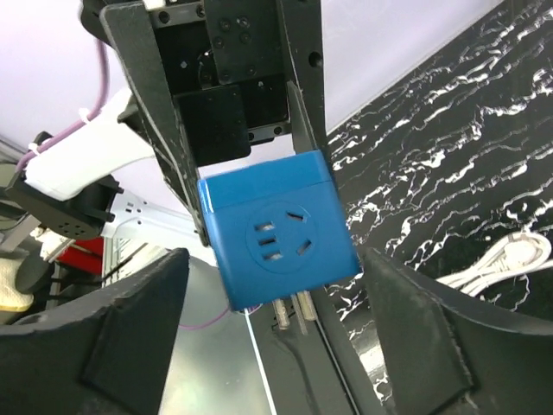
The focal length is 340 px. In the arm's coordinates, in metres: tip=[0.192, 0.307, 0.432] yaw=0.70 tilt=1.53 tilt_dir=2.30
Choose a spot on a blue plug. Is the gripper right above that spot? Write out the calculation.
Blue plug: at (281, 241)
Spot straight below the gripper: (275, 255)
Gap right in the picture ~ 0.007 m
Gap up in the picture ~ 0.001 m
Picture right, in the arm's axes = (cos(yaw), sin(yaw)) = (cos(0.70), sin(0.70)) = (0.765, 0.644)
Picture up, in the arm's axes = (-sin(yaw), cos(yaw)) = (-0.644, 0.765)
Move = gap right * picture right + gap up * picture up = 0.007 * (0.765, 0.644) + 0.001 * (-0.644, 0.765) = (0.005, 0.005) m
Target = tip + move = (0.192, 0.307) + (0.005, 0.005) = (0.197, 0.312) m
Distance to move = sqrt(0.005**2 + 0.005**2) = 0.007 m
Lined up (within 0.02 m)? 0.007 < 0.02, so yes
